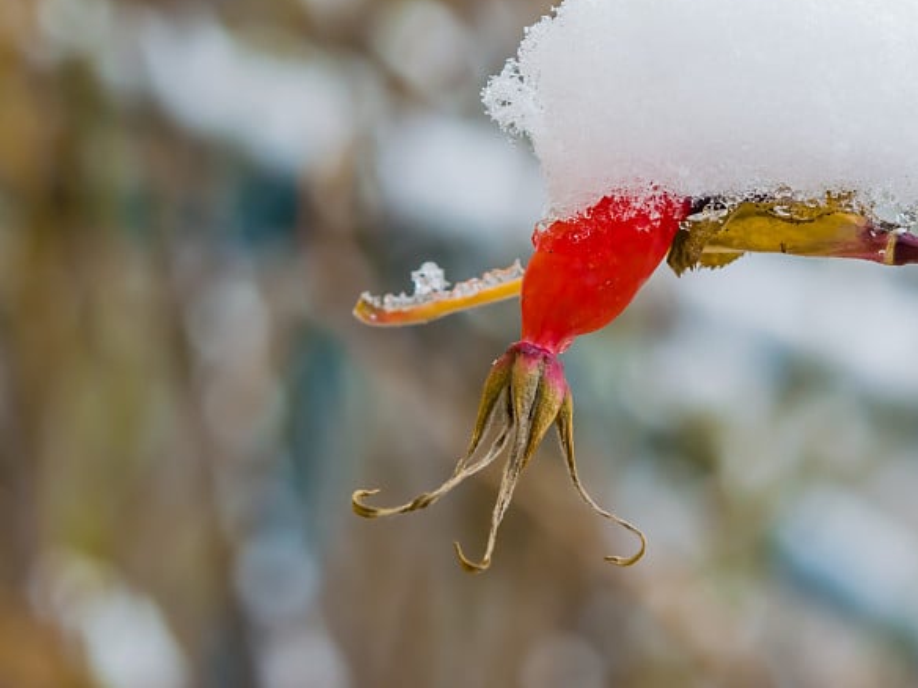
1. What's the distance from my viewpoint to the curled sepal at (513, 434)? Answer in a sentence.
The range from the camera to the curled sepal at (513, 434) is 16.5 cm.
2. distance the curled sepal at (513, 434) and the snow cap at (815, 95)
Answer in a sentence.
The distance separating the curled sepal at (513, 434) and the snow cap at (815, 95) is roughly 4.2 cm.
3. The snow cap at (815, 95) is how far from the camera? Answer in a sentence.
The distance from the camera to the snow cap at (815, 95) is 14.6 cm.
